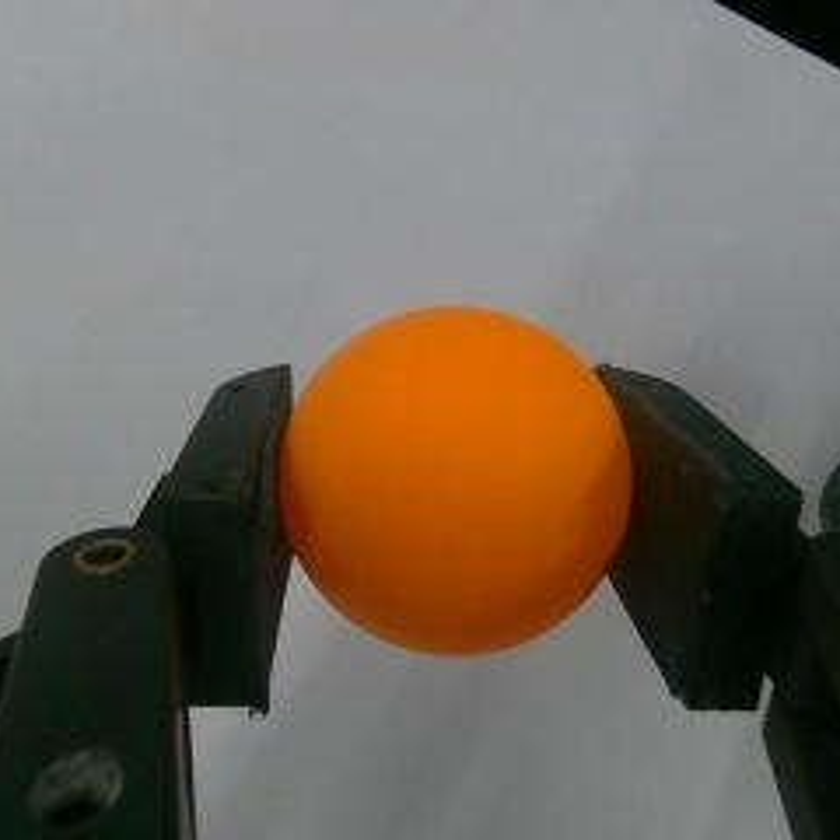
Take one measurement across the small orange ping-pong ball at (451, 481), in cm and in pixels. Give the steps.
Actual span ~ 4.0 cm
Opposite edges: (281, 481), (628, 481)
Apparent span = 628 - 281 = 347 px
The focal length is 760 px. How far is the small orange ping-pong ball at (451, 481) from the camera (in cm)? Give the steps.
Depth = focal length * actual span / apparent span = 760 * 4.0 / 347 = 8.8 cm
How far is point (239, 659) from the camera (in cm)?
8.0
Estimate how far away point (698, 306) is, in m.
0.239
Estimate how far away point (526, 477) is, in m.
0.081
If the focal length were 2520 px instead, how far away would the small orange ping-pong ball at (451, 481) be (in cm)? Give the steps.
Depth = focal length * actual span / apparent span = 2520 * 4.0 / 347 = 29.0 cm
